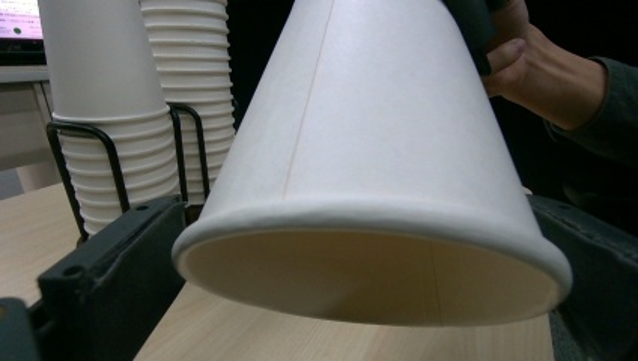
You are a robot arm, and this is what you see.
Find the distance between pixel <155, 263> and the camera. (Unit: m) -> 0.078 meters
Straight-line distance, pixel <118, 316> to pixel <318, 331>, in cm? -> 18.7 centimeters
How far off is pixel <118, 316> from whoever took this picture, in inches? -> 2.6 inches
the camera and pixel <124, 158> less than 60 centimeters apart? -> Yes
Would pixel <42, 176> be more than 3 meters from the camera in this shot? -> No
